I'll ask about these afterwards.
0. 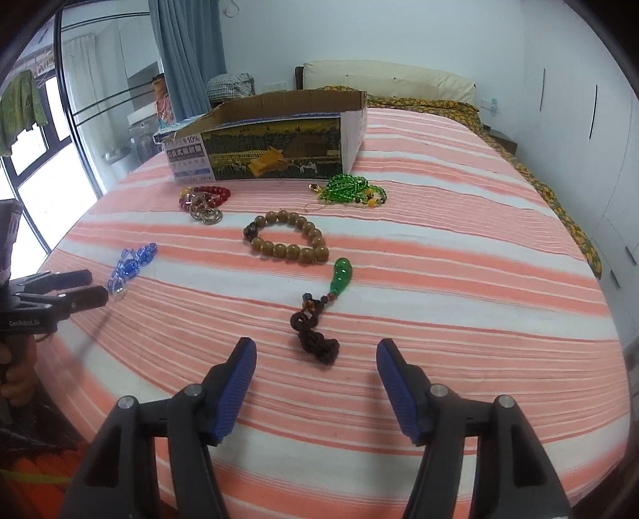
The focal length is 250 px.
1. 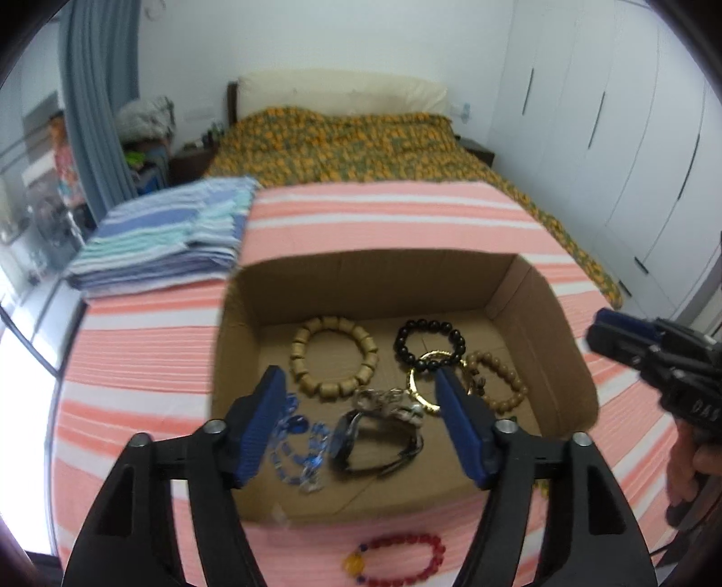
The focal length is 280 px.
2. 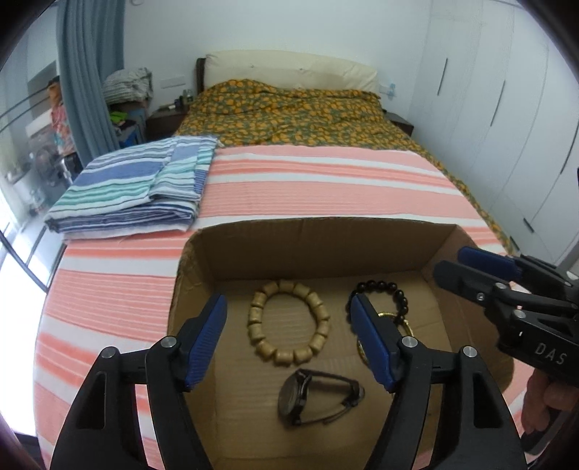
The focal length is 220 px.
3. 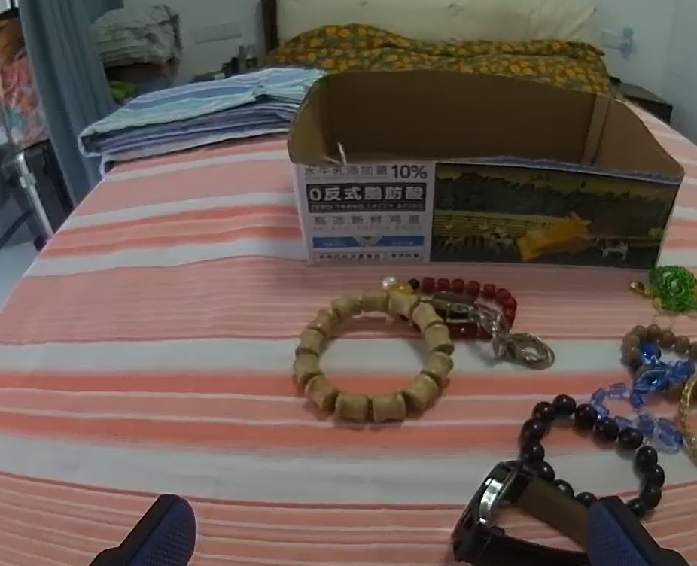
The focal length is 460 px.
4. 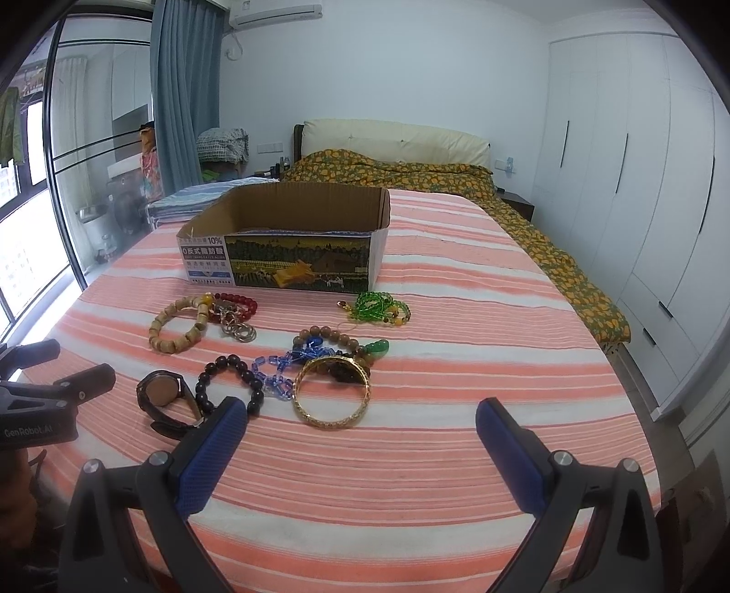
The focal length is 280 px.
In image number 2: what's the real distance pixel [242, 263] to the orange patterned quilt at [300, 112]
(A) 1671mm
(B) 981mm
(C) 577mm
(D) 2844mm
(A)
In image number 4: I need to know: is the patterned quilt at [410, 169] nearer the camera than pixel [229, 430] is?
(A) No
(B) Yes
(A)
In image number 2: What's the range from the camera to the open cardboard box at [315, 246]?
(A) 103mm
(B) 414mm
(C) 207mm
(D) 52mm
(C)
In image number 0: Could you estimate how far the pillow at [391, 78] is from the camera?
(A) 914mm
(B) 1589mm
(B)
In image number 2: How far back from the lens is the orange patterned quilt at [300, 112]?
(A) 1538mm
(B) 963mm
(A)
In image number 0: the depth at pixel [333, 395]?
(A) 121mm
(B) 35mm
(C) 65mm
(A)
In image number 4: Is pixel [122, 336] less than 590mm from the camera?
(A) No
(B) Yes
(B)
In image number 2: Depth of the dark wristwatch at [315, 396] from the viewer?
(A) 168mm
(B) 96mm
(A)
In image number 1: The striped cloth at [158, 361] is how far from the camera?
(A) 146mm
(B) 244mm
(B)
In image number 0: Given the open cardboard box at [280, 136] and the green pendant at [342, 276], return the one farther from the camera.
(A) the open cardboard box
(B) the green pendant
(A)
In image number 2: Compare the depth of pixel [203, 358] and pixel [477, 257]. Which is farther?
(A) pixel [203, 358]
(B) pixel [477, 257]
(B)
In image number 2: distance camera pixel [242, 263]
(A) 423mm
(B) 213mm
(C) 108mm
(B)
